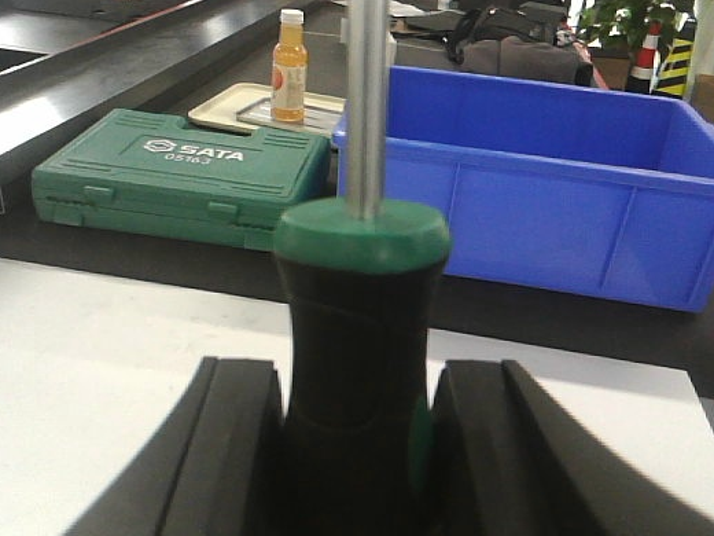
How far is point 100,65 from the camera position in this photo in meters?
1.432

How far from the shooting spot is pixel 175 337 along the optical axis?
749mm

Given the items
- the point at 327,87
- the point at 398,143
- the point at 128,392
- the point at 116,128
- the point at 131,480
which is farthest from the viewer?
the point at 327,87

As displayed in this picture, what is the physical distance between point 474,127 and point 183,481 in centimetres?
101.1

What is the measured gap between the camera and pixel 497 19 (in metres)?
1.839

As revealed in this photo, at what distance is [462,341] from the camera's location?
0.782 meters

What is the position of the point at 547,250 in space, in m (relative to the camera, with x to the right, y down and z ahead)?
(0.219, -0.020, 0.782)

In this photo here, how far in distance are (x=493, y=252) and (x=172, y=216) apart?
391mm

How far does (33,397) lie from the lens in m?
0.655

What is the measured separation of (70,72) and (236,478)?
4.860ft

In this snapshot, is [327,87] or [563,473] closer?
[563,473]

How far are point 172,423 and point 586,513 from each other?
0.176 feet

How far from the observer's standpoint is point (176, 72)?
1.258 m

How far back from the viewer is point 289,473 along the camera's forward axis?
0.339ft

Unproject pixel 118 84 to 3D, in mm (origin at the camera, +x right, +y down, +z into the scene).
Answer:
(-461, -355, 1304)

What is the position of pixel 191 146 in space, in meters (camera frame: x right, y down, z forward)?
(-0.229, -0.168, 0.932)

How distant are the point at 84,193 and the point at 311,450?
2.653 ft

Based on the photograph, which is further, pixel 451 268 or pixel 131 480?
pixel 451 268

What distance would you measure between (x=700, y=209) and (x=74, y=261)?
729mm

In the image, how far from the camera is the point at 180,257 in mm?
846

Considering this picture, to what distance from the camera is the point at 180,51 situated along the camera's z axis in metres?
1.568

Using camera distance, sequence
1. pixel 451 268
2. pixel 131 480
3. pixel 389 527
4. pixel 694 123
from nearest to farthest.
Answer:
pixel 131 480, pixel 389 527, pixel 451 268, pixel 694 123

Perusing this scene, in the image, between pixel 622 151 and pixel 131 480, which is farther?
pixel 622 151
